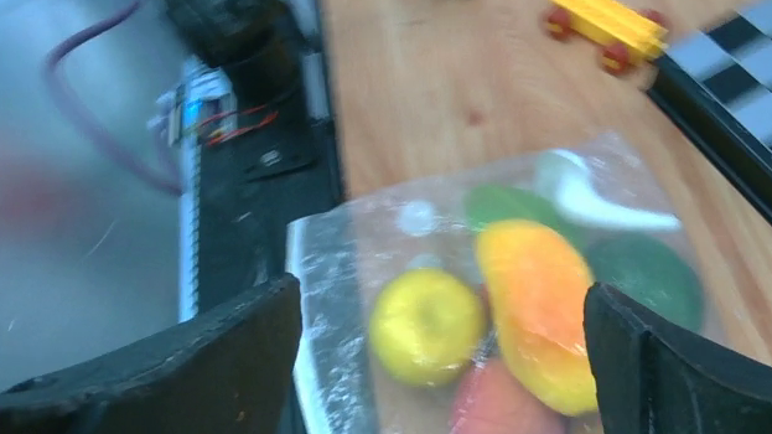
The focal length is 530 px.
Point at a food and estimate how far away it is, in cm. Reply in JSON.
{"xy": [430, 314], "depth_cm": 31.8}
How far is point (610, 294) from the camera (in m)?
0.126
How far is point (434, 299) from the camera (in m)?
0.323
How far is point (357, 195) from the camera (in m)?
0.432
